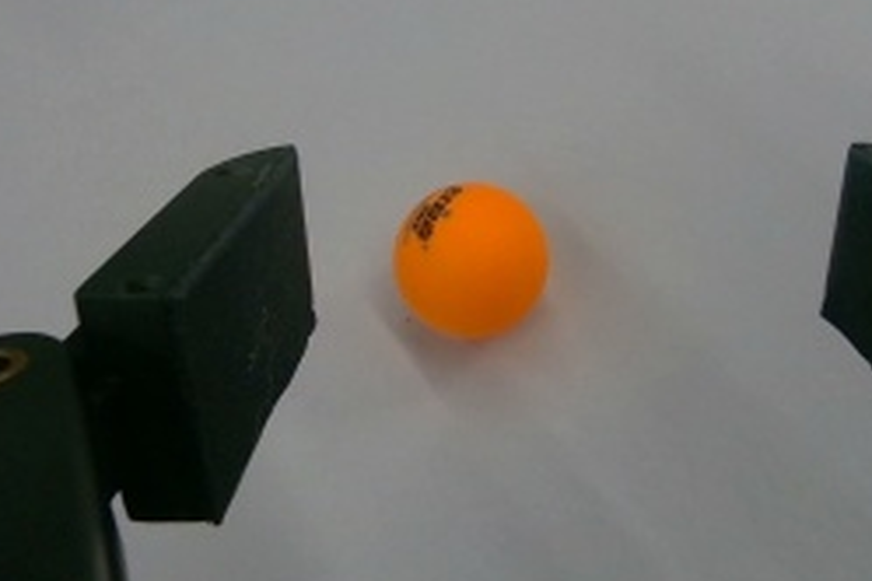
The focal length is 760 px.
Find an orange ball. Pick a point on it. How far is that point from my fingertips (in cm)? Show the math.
Where the fingertips would meet: pixel (577, 253), depth ≈ 11.2 cm
Orange ball: pixel (471, 243), depth ≈ 18.3 cm
Forward = object depth - fingertip depth = 18.3 - 11.2 = 7.1 cm
Right of the fingertips ≈ -2.0 cm
Down from the fingertips ≈ 0.2 cm
Total distance = sqrt(forward^2 + right^2 + down^2) = sqrt(7.1^2 + (-2.0)^2 + 0.2^2) = 7.4 cm
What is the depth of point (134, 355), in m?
0.07
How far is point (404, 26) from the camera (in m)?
0.27
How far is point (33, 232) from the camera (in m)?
0.23
